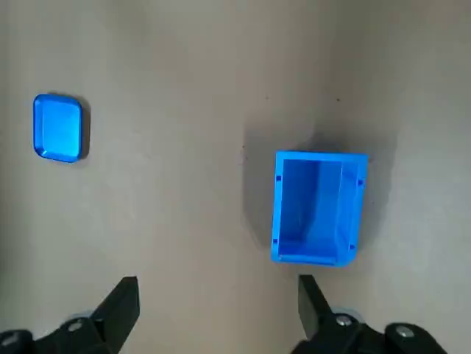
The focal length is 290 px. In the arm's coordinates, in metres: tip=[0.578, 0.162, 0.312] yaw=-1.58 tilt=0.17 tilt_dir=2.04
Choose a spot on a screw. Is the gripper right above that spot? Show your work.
Screw: at (402, 331)
Spot straight below the gripper: (261, 175)
Offset right in the picture ≈ 0.071 m
Offset up in the picture ≈ 0.018 m, after correcting for the viewing angle (in raw pixels, the point is below the landing spot)
Picture right, in the arm's axes = (cos(yaw), sin(yaw)) = (cos(-1.58), sin(-1.58)) = (-0.009, -1.000)
Picture up, in the arm's axes = (-sin(yaw), cos(yaw)) = (1.000, -0.009)
Move = offset right × picture right + offset up × picture up = 0.071 × (-0.009, -1.000) + 0.018 × (1.000, -0.009) = (0.017, -0.071) m
New position = tip + move = (0.578, 0.162) + (0.017, -0.071) = (0.595, 0.091) m
Distance to move = √(0.017² + (-0.071)²) = 0.073 m
Lined up (within 0.02 m)? 0.073 ≥ 0.02, so no
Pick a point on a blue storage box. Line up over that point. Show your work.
Blue storage box: at (319, 186)
Spot straight below the gripper: (261, 175)
Offset right in the picture ≈ 0.091 m
Offset up in the picture ≈ -0.014 m
Picture right, in the arm's axes = (cos(yaw), sin(yaw)) = (cos(-1.58), sin(-1.58)) = (-0.009, -1.000)
Picture up, in the arm's axes = (-sin(yaw), cos(yaw)) = (1.000, -0.009)
Move = offset right × picture right + offset up × picture up = 0.091 × (-0.009, -1.000) + (-0.014) × (1.000, -0.009) = (-0.015, -0.091) m
New position = tip + move = (0.578, 0.162) + (-0.015, -0.091) = (0.563, 0.071) m
Distance to move = √((-0.015)² + (-0.091)²) = 0.092 m
Lined up before moving (within 0.02 m)? 0.092 ≥ 0.02, so no
